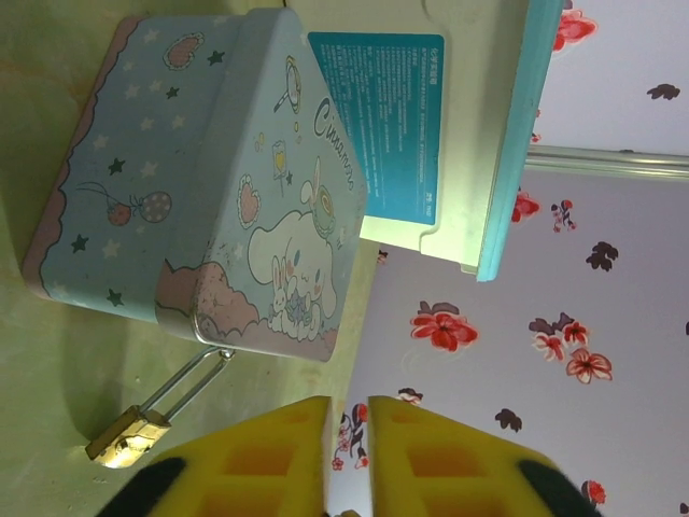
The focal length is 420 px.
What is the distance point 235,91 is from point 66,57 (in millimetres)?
68

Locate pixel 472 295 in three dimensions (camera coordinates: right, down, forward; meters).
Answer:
(0.234, 0.069, 0.776)

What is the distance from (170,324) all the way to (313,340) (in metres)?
0.121

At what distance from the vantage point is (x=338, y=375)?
61.8cm

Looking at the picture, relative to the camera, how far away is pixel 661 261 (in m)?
0.731

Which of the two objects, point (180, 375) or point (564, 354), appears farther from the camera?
point (564, 354)

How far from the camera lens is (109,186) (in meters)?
0.149

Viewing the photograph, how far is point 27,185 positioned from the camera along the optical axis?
0.485ft

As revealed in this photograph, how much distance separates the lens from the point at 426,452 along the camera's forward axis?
7.0cm

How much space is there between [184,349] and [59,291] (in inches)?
4.38

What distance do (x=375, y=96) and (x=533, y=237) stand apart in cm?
57.4

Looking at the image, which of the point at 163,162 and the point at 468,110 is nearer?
the point at 163,162

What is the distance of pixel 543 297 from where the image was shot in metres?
0.750

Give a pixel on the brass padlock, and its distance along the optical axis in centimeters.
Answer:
(127, 438), 18.9 centimeters

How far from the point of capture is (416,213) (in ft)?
1.343

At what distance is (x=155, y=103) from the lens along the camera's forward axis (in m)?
0.155

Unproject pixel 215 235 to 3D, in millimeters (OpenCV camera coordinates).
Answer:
(-41, -7, 133)

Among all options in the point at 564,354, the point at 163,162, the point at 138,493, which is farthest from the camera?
the point at 564,354
